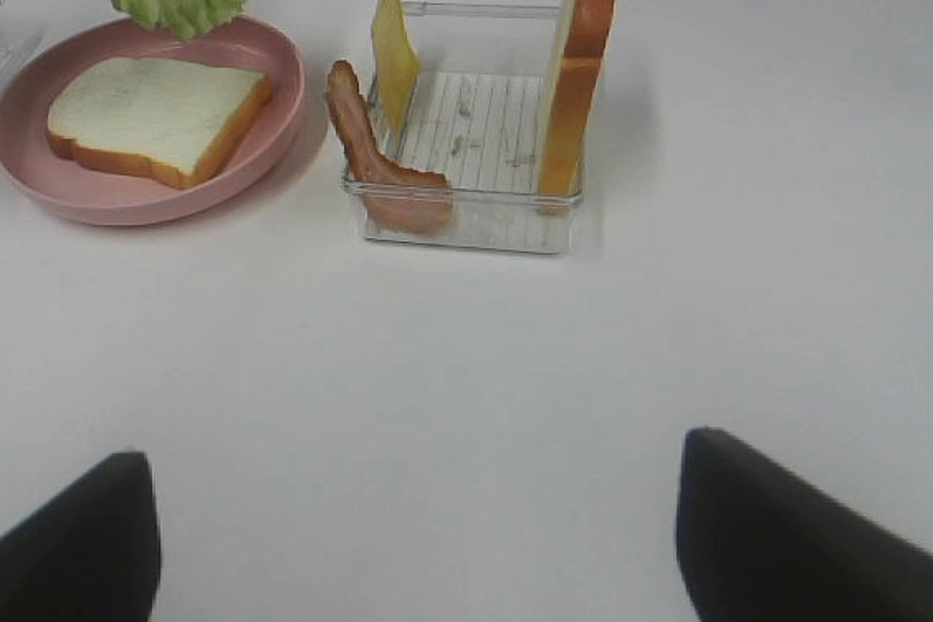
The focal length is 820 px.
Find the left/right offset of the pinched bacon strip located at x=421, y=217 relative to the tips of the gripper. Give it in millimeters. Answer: right by 17
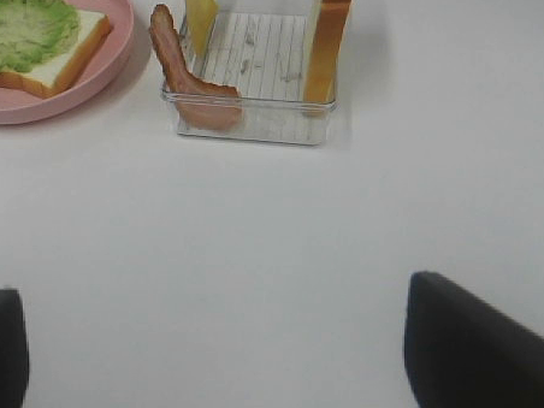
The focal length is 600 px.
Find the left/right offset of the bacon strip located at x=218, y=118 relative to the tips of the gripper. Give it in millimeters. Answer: right by 17
